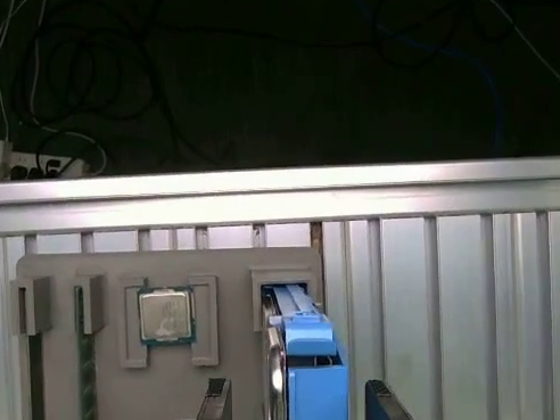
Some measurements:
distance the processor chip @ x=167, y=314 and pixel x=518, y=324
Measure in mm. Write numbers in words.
Two hundred forty-five millimetres.
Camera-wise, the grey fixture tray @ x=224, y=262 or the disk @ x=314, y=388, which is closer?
The disk.
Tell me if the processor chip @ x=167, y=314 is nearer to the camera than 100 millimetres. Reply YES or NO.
NO.
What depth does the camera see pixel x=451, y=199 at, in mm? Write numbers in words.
Three hundred twenty-one millimetres.
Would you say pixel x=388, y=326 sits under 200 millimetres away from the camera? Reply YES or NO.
NO.
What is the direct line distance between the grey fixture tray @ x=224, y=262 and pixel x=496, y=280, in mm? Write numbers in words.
One hundred ninety-two millimetres.
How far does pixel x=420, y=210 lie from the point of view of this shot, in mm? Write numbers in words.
Three hundred twenty millimetres.
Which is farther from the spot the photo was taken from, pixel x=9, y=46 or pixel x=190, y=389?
Pixel x=9, y=46.
